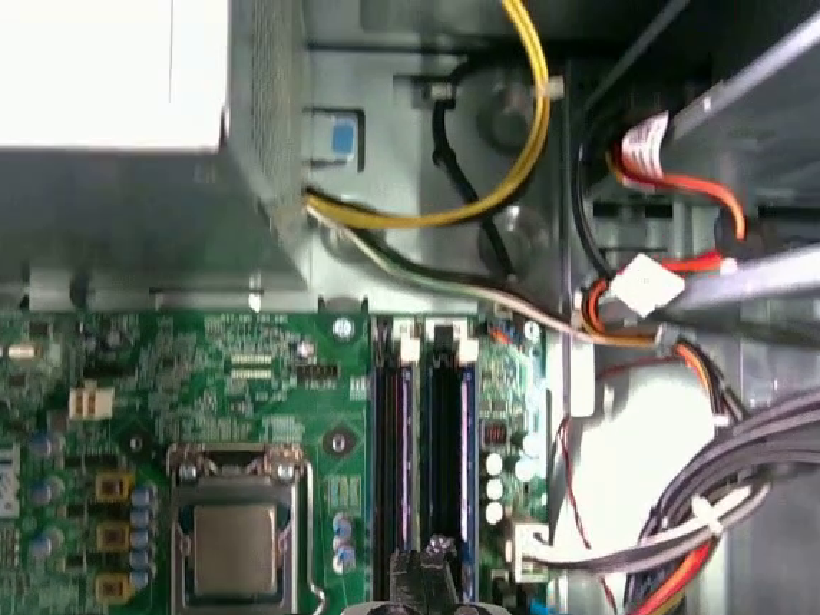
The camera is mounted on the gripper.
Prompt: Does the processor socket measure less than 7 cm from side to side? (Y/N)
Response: Y

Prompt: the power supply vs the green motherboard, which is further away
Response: green motherboard

